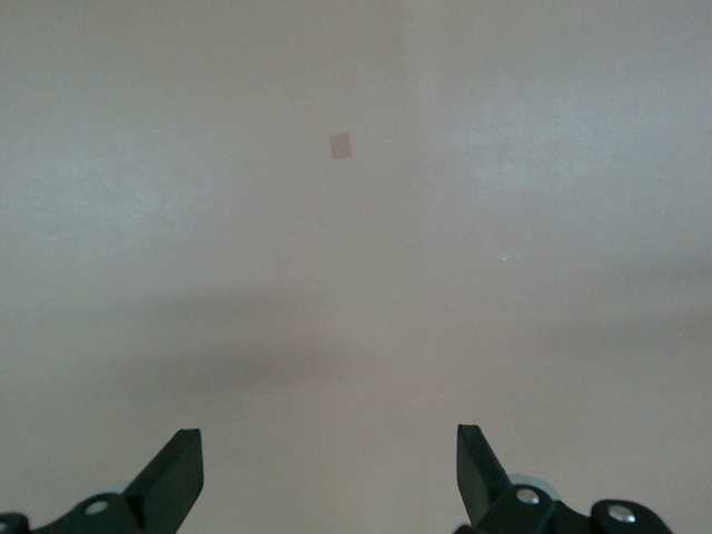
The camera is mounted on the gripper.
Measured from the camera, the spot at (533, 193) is 52.2 cm away.
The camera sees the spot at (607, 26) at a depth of 49.4 cm.
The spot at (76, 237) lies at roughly 54.7 cm from the camera.
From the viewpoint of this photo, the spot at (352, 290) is 54.6 cm away.
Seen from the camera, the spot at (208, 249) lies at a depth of 54.4 cm.
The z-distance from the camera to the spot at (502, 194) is 52.4 cm.
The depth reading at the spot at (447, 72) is 50.6 cm.
